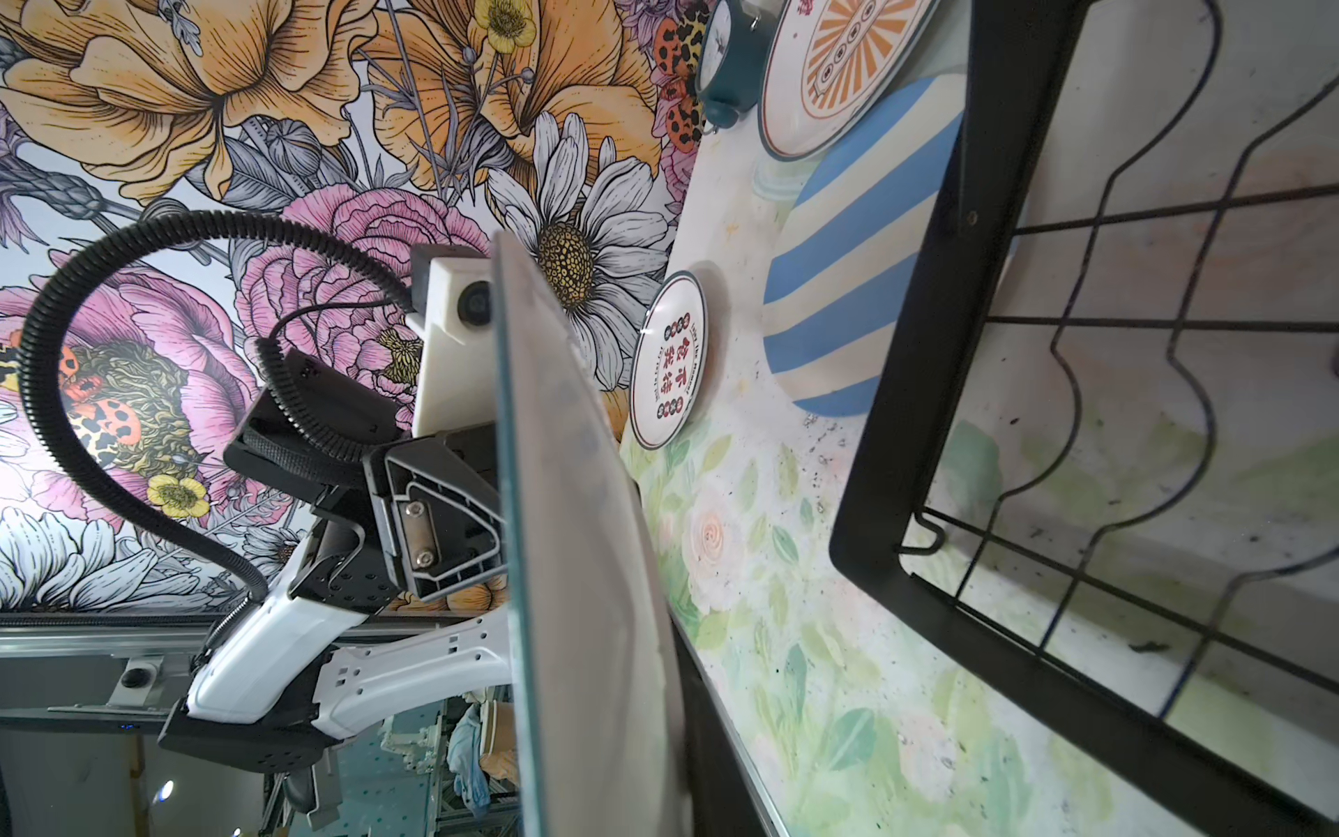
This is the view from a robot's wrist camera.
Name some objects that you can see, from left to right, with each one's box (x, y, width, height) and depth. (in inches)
teal round device: [696, 0, 82, 128]; 17.1 in
orange patterned plate: [759, 0, 178, 160]; 14.8 in
blue striped plate: [762, 75, 204, 341]; 13.3 in

